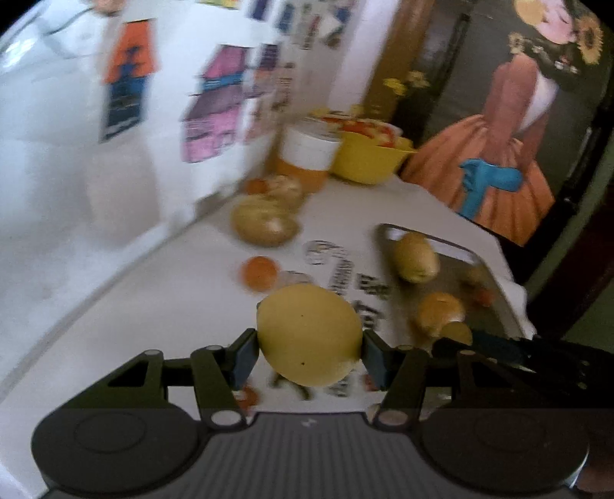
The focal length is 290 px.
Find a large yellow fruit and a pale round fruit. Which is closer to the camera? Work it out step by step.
Large yellow fruit: pixel (310, 331), depth ≈ 13.1 cm
Pale round fruit: pixel (416, 262), depth ≈ 29.6 cm
Compare the depths: 13.1 < 29.6
Closer to the camera: large yellow fruit
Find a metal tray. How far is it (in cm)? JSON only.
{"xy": [495, 319], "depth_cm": 32.2}
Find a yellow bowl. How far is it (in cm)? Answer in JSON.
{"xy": [363, 162], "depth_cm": 45.3}
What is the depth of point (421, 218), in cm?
49.2
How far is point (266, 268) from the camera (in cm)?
23.9
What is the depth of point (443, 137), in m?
0.745
